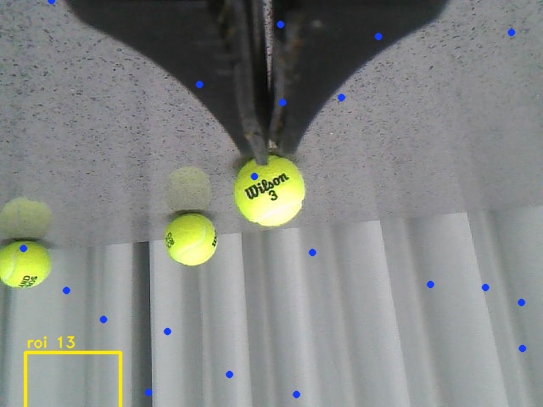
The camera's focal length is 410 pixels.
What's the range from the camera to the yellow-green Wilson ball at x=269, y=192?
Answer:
36.9cm
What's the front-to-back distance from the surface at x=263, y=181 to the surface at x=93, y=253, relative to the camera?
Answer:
30.8cm
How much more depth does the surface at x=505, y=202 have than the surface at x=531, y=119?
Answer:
26.8cm
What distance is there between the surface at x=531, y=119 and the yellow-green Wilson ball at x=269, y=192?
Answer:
25.2cm
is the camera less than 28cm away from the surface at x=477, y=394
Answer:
no
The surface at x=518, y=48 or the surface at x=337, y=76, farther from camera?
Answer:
the surface at x=518, y=48
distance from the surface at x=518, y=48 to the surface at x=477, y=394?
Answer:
49.9cm
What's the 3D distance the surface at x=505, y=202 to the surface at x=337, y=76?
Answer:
67.8cm
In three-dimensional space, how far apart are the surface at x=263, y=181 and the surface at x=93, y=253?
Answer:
42.5cm
